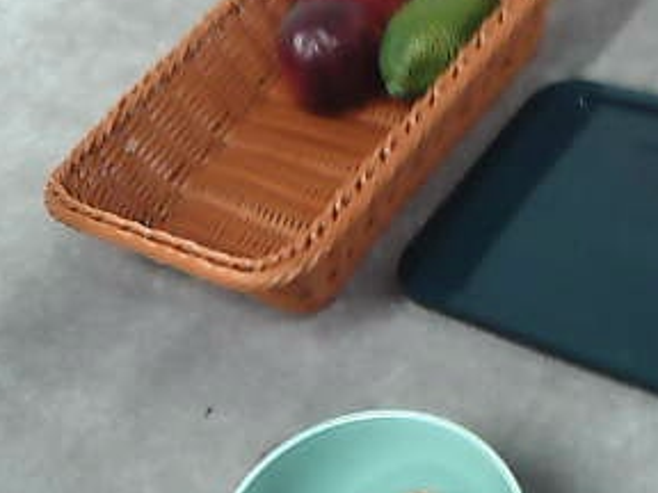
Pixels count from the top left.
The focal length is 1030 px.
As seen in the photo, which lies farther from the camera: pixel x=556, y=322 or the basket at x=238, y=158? The basket at x=238, y=158.
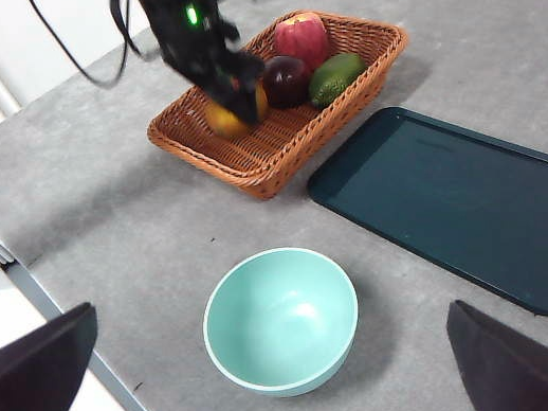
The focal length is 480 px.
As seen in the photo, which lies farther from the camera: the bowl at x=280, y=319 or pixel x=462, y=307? The bowl at x=280, y=319.
